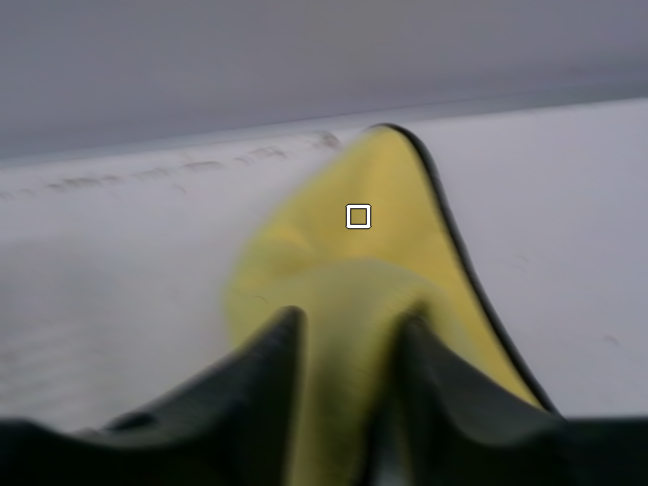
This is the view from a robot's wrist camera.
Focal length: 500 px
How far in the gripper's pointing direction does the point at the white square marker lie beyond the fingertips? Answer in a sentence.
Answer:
The approach depth from the fingertips to the point at the white square marker is about 5.5 inches.
